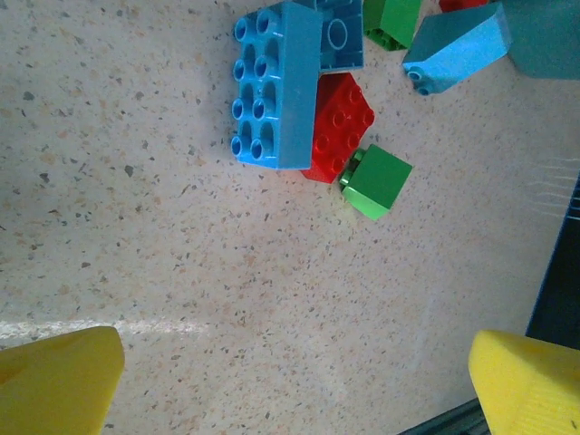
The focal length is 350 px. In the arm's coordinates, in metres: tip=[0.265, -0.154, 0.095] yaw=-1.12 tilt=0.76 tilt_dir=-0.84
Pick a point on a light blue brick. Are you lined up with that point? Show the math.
Light blue brick: pixel (341, 43)
Where the gripper would land if it went straight down: (165, 254)
Offset right in the image: about 0.083 m
Offset up in the image: about 0.091 m
Image right, in the arm's axes = (cos(yaw), sin(yaw)) = (cos(-1.12), sin(-1.12)) = (0.436, -0.900)
Image up, in the arm's axes = (-sin(yaw), cos(yaw)) = (0.900, 0.436)
Move = offset right * image right + offset up * image up = 0.083 * (0.436, -0.900) + 0.091 * (0.900, 0.436) = (0.118, -0.035) m
New position = tip + move = (0.265, -0.154) + (0.118, -0.035) = (0.383, -0.189) m
Distance to move = sqrt(0.118^2 + (-0.035)^2) = 0.123 m
Lined up (within 0.02 m)? 0.123 >= 0.02, so no
